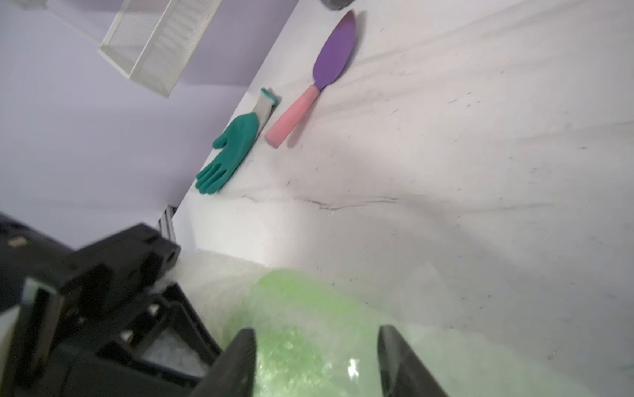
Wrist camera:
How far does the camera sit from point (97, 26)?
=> 419 mm.
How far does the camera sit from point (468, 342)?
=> 165 mm.
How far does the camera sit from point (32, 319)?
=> 100 mm.
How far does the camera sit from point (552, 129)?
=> 175 mm.
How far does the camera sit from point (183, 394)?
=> 122 mm.
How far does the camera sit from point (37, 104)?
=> 428 mm.
